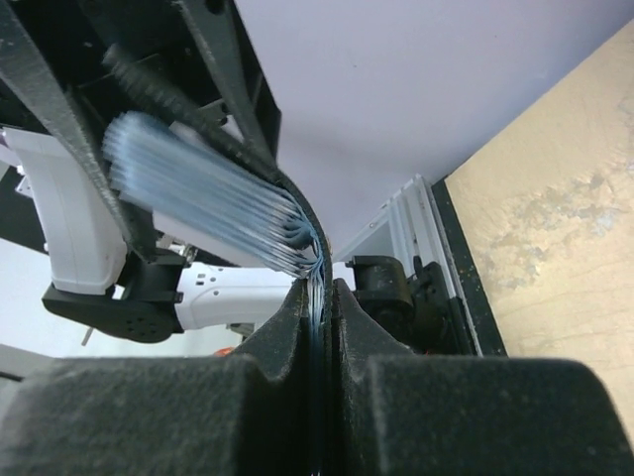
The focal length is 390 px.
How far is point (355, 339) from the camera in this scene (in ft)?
0.28

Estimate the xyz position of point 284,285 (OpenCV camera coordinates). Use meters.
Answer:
(-0.043, 0.046, 0.433)

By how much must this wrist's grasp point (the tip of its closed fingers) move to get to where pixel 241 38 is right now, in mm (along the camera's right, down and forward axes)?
(-38, -113, 33)

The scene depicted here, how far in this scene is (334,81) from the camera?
1.880 feet

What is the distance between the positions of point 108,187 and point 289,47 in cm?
46.3

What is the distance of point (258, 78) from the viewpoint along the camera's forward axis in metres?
0.19

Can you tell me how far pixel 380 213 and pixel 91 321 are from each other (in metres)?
0.52

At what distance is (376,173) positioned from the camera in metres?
0.69

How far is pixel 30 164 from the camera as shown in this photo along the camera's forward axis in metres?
0.29

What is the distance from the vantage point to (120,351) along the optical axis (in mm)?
2555

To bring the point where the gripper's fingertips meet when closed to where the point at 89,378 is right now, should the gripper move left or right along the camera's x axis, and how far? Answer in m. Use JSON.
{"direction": "left", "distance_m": 0.019}

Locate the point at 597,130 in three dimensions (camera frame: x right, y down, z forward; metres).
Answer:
(0.319, -0.131, 0.447)

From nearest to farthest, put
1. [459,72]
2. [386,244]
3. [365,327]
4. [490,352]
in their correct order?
[365,327] → [490,352] → [459,72] → [386,244]

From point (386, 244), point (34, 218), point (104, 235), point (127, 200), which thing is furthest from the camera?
point (34, 218)

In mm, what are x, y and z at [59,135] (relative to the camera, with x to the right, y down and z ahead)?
(-103, -42, 151)

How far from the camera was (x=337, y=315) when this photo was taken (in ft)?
0.34

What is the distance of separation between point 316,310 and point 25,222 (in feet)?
3.91

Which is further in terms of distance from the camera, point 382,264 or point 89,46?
point 382,264

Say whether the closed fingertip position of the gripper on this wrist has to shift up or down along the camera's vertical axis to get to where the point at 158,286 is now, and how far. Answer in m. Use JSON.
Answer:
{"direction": "down", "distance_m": 0.030}

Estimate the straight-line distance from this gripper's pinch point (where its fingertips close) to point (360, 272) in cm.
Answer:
30.8

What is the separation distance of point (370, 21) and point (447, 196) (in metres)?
0.28

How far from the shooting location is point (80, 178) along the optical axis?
30.3 centimetres

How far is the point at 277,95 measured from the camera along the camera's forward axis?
1.926 feet

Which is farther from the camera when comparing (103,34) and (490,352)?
(490,352)

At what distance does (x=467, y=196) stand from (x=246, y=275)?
1.159 feet

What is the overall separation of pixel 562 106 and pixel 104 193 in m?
0.56

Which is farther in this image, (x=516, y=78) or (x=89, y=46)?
(x=516, y=78)
